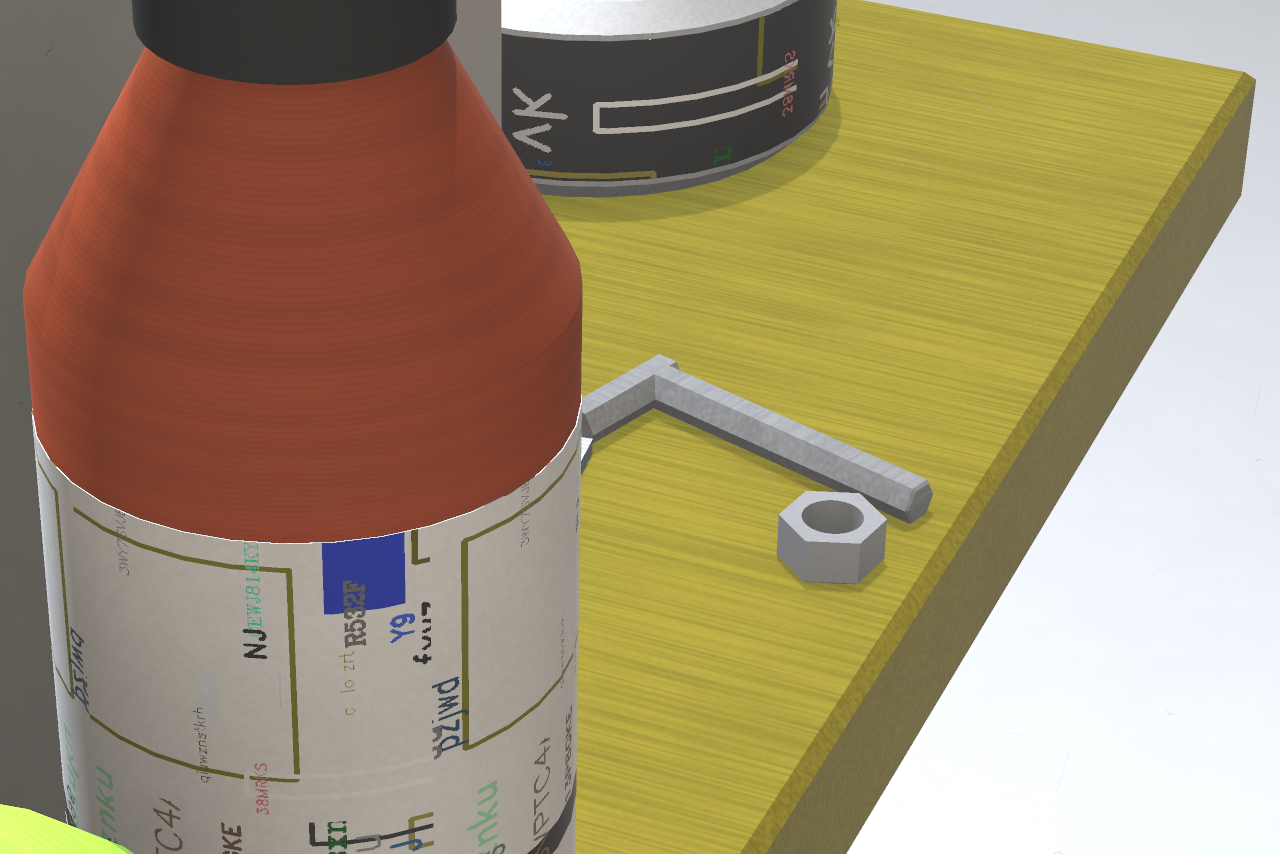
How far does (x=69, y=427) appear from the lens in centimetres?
31.1

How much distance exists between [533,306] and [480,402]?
11mm

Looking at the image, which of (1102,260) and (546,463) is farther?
(1102,260)

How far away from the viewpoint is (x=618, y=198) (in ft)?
1.79

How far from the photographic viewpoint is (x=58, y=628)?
330 mm

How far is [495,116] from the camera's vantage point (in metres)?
0.42

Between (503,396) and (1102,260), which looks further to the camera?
(1102,260)

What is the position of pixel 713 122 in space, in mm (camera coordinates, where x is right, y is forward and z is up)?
(12, 542, 50)

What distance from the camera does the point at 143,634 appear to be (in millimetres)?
316

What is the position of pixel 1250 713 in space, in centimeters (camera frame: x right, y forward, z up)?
(26.9, 146.1, -12.6)

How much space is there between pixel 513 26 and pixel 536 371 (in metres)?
0.23

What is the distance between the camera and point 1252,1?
213.2cm

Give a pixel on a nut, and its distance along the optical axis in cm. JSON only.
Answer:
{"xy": [831, 537], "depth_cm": 44.7}

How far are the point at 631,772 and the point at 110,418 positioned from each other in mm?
125

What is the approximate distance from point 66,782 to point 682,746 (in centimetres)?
9.9

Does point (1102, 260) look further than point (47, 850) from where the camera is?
Yes

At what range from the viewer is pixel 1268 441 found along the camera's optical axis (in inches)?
65.39

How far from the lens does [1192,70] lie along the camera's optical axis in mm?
595
